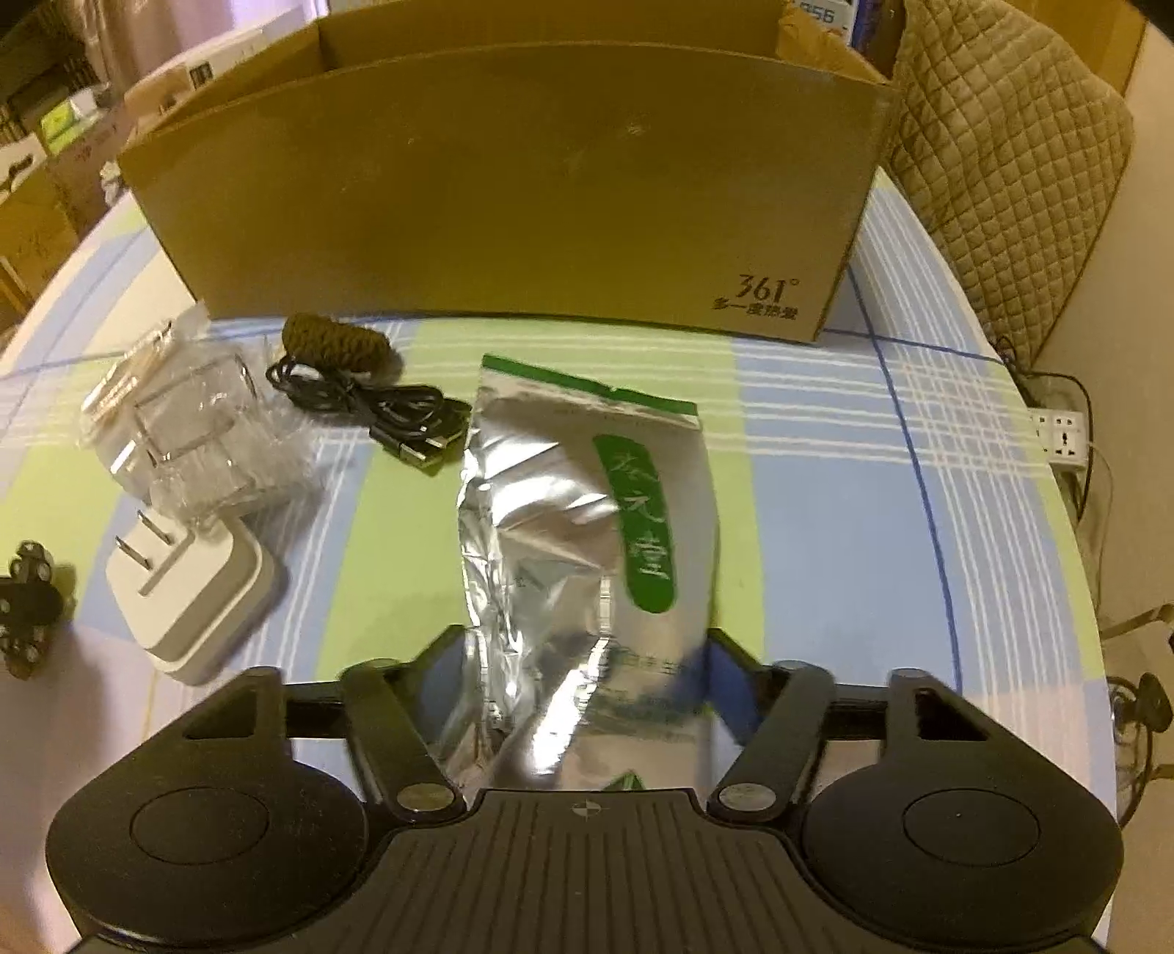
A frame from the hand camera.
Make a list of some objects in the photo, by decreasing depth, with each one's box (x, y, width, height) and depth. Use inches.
- small black object: [266, 354, 204, 116], 7.6 in
- clear plastic bag: [81, 306, 231, 218], 6.6 in
- brown cardboard box: [121, 0, 772, 341], 6.4 in
- white power adapter: [106, 509, 169, 176], 5.7 in
- small black object: [46, 627, 1076, 327], 1.9 in

